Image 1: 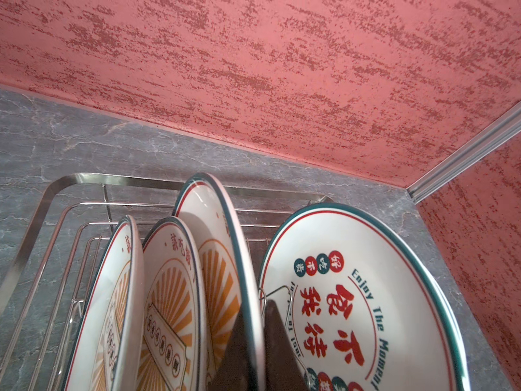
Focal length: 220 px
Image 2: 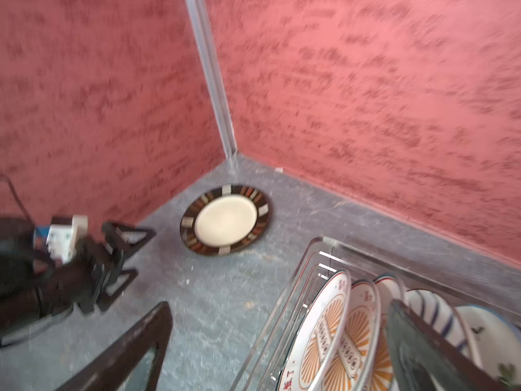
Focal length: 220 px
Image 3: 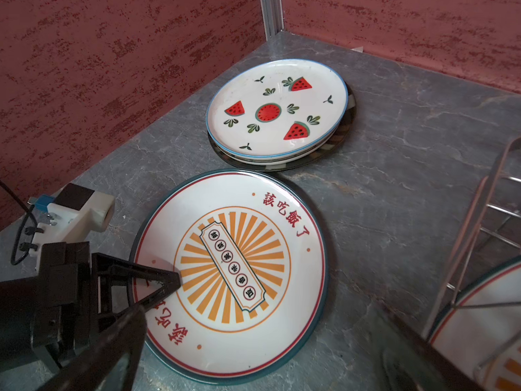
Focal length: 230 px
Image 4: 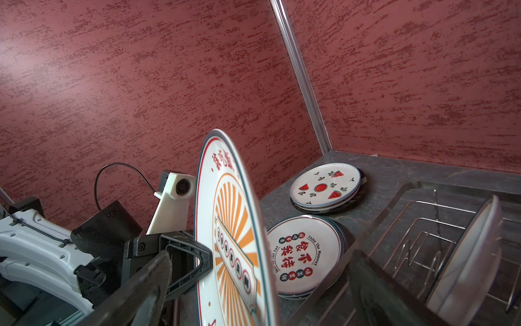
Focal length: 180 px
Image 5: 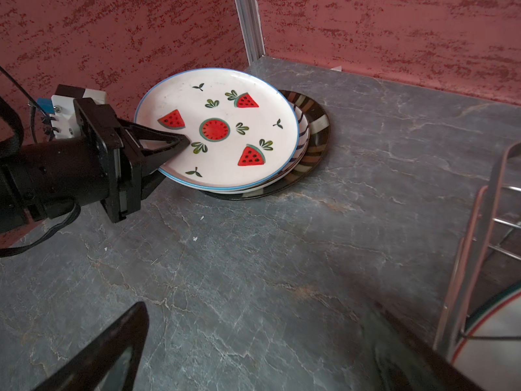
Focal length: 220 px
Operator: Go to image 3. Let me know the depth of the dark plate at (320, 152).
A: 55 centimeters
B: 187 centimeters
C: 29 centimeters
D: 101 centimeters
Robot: C
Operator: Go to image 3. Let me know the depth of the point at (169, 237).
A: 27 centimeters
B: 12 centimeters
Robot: A
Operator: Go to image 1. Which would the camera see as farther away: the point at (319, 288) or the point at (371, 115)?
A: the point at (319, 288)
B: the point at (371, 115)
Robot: B
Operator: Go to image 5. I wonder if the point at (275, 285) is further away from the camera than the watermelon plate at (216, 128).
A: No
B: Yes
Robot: A
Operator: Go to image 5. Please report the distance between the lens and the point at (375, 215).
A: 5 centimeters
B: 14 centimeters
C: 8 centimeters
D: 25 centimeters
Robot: D
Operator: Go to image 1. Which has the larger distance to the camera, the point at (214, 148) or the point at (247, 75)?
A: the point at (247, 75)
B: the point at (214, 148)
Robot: B
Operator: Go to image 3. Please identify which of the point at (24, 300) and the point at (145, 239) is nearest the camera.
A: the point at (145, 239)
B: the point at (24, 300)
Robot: B
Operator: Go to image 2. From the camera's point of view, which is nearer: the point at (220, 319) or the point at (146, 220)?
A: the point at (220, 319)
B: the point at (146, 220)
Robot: A
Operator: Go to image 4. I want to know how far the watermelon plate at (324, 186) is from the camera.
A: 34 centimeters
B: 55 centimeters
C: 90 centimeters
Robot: B
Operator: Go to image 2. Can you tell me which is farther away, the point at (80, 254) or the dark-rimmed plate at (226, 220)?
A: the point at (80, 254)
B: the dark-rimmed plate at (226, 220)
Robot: B
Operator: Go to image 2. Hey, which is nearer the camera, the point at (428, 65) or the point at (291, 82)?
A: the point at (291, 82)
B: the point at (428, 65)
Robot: B
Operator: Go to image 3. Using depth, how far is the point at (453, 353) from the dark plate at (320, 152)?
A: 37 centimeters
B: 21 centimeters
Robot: B
